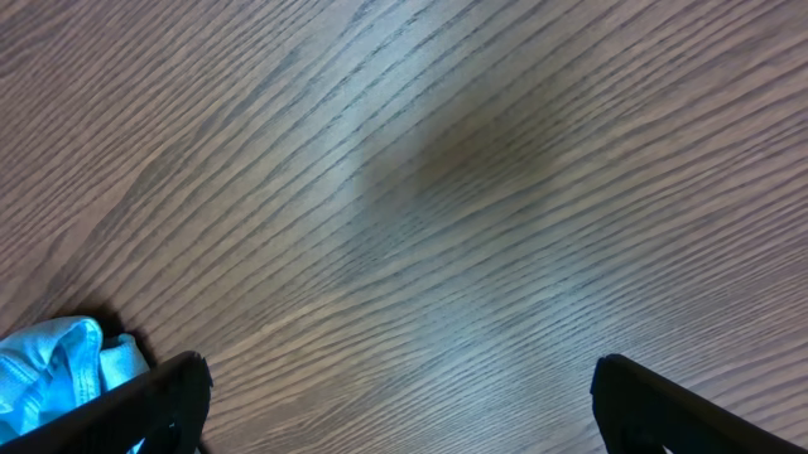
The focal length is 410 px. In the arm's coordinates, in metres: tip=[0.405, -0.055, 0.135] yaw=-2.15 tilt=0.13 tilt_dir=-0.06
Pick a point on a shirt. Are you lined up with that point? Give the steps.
Shirt: at (57, 367)
Going straight down, the gripper lands at: (417, 209)
Offset right in the picture ≈ -0.223 m
Offset up in the picture ≈ -0.103 m
Picture right, in the arm's axes = (cos(yaw), sin(yaw)) = (cos(-2.15), sin(-2.15)) = (-0.547, -0.837)
Picture up, in the arm's axes = (-sin(yaw), cos(yaw)) = (0.837, -0.547)
Move = offset right × picture right + offset up × picture up = -0.223 × (-0.547, -0.837) + (-0.103) × (0.837, -0.547) = (0.036, 0.243) m
Target = tip + move = (0.405, -0.055) + (0.036, 0.243) = (0.441, 0.188) m
Length of the move = √(0.036² + 0.243²) = 0.246 m
Lined up (within 0.02 m)? 0.246 ≥ 0.02, so no
